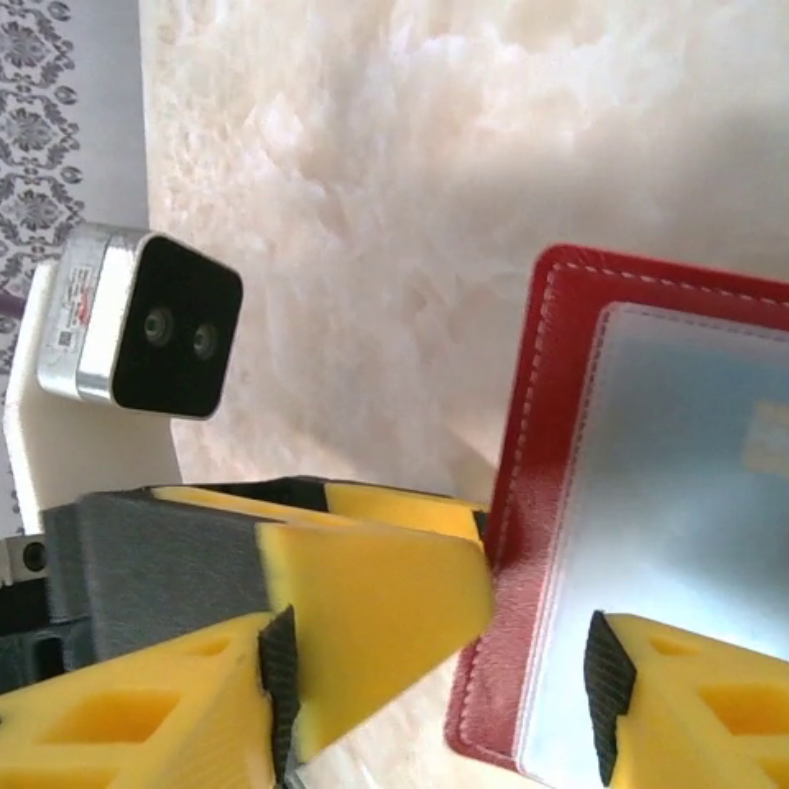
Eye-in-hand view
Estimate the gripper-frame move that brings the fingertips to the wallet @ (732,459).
right: 1.8 inches; up: 0.8 inches; forward: 0.8 inches
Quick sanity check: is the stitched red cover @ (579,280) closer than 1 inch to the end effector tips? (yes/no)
no
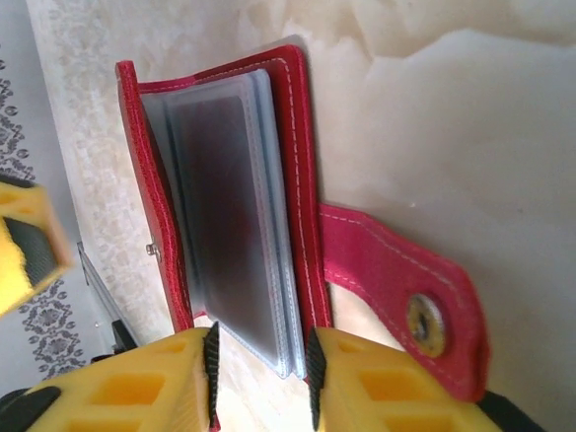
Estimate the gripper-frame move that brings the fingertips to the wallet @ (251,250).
left: 0.1 inches; up: 0.4 inches; forward: 1.1 inches
